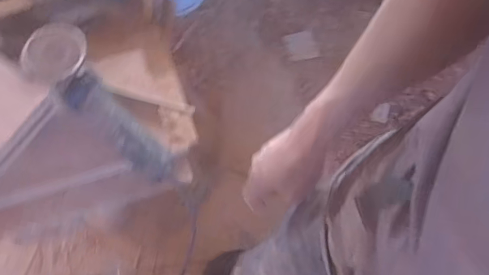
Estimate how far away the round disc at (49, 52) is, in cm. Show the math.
Opposite edges: (19, 56), (87, 56)
Physical size ≈ 10.2 cm
Size in pixels = 87 − 19 = 68 px
Focal length ≈ 450 px
Distance = focal length × physical size / size in pixels = 450 × 10.2 / 68 = 67.5 cm
